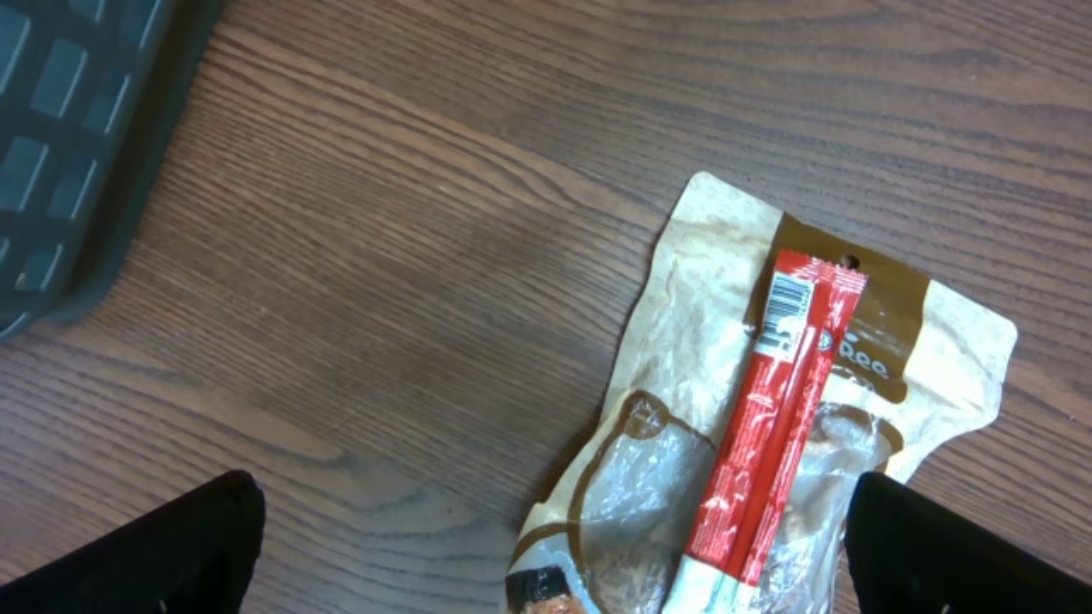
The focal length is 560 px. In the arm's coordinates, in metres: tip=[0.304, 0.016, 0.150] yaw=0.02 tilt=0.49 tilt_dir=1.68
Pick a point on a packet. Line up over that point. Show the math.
Packet: pixel (911, 393)
Spot straight below the gripper: (561, 394)
Error right in the picture ≈ 0.144 m
Error up in the picture ≈ 0.006 m
Picture right, in the arm's axes = (cos(yaw), sin(yaw)) = (cos(0.02), sin(0.02)) = (1.000, 0.020)
Picture up, in the arm's axes = (-sin(yaw), cos(yaw)) = (-0.020, 1.000)
Move = error right × picture right + error up × picture up = 0.144 × (1.000, 0.020) + 0.006 × (-0.020, 1.000) = (0.144, 0.009) m
Goal = tip + move = (0.304, 0.016) + (0.144, 0.009) = (0.448, 0.025) m
Length of the move = √(0.144² + 0.009²) = 0.144 m
Lined up to begin with (within 0.02 m)? 0.144 ≥ 0.02, so no
